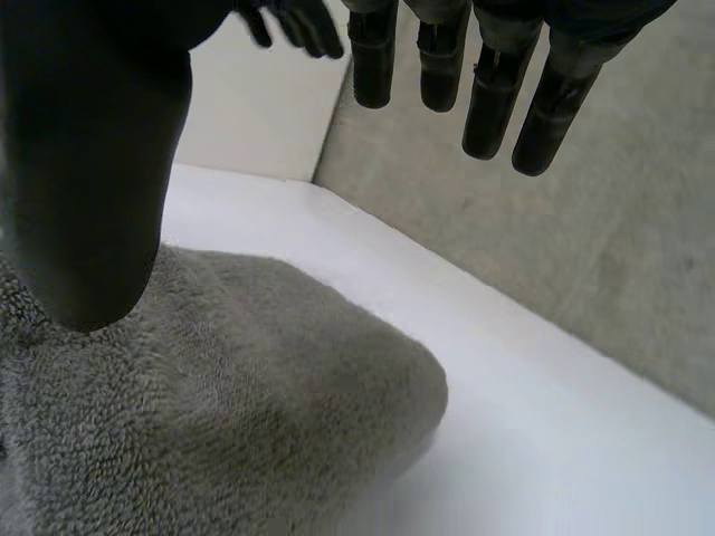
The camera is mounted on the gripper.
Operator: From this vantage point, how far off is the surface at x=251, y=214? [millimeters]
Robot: Approximately 606 millimeters.
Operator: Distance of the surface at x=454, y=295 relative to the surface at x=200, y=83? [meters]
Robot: Approximately 0.512 meters.
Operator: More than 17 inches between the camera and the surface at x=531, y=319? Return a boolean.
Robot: True
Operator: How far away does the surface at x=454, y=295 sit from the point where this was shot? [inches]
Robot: Approximately 23.4 inches.
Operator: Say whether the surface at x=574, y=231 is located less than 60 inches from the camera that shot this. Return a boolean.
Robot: True
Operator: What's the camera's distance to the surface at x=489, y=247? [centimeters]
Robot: Approximately 69.1 centimeters.
